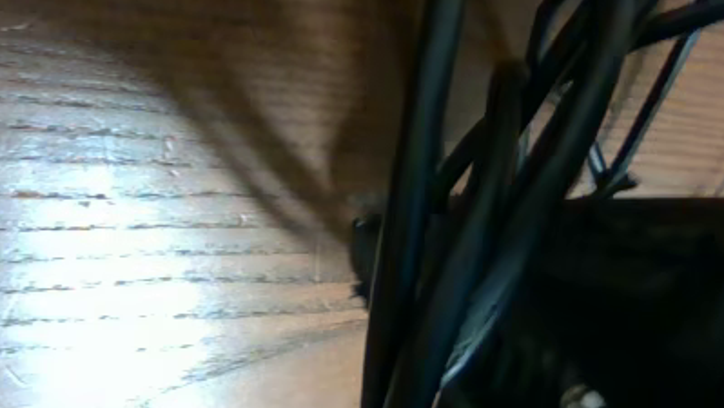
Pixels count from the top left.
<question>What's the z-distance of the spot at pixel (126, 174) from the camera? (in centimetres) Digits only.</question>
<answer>11.7</answer>
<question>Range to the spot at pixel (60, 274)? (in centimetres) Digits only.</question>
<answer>12.0</answer>
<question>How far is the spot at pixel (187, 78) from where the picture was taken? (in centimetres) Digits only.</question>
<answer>11.4</answer>
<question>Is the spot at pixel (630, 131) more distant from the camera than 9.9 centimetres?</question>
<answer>Yes</answer>
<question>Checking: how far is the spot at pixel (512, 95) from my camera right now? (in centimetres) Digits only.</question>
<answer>11.0</answer>
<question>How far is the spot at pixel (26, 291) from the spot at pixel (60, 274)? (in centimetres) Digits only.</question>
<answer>0.7</answer>
